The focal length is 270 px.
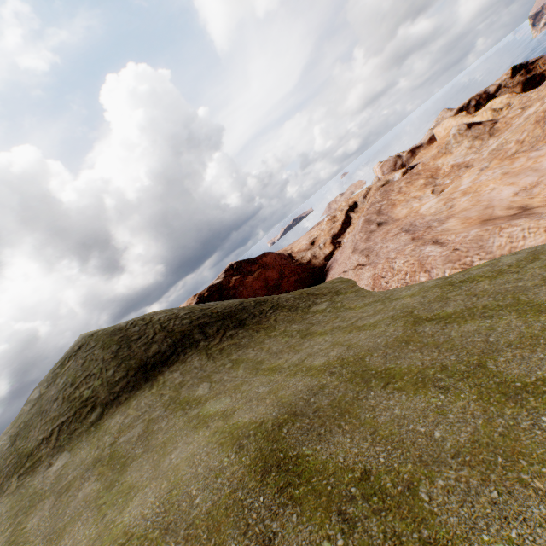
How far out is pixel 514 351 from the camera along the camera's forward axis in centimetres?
556

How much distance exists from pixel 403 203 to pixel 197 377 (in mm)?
27755

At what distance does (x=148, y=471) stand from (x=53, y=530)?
327 cm

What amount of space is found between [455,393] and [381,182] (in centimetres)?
4580

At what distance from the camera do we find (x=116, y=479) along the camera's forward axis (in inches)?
350

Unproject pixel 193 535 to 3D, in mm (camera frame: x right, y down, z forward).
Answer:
(-1283, 4219, 4391)

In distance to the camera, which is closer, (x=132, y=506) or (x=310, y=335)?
(x=132, y=506)

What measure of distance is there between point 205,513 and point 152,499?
6.69ft

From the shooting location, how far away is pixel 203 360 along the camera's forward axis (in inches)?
600

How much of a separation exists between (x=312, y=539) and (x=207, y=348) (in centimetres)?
1346

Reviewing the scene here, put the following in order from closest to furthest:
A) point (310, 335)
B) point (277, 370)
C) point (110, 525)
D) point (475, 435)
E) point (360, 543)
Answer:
1. point (360, 543)
2. point (475, 435)
3. point (110, 525)
4. point (277, 370)
5. point (310, 335)

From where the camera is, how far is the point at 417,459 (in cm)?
421

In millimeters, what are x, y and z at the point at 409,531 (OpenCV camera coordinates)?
(1668, 3155, 3326)

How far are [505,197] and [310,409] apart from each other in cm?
1689

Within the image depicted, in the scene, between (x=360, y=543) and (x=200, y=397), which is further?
(x=200, y=397)

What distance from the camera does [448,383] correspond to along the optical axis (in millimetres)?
5559

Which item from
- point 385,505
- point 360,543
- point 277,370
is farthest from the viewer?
point 277,370

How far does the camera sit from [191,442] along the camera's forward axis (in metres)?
8.12

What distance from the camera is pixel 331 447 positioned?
5219mm

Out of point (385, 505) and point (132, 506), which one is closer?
point (385, 505)

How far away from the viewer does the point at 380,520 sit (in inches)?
141

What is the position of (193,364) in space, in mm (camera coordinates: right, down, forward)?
(-4415, 5076, 15109)

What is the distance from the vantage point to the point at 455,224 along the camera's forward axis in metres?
15.8
